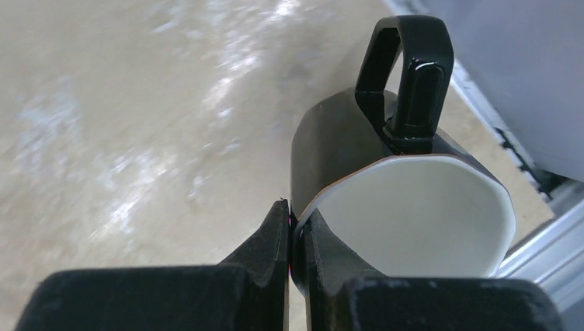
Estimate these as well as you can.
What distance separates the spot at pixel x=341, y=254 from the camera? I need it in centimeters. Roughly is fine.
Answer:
~9 cm
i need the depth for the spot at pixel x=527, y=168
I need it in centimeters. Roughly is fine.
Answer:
~29 cm
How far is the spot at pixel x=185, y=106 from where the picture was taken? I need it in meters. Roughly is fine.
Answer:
~0.24 m
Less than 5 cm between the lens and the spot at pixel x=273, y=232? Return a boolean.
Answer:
False
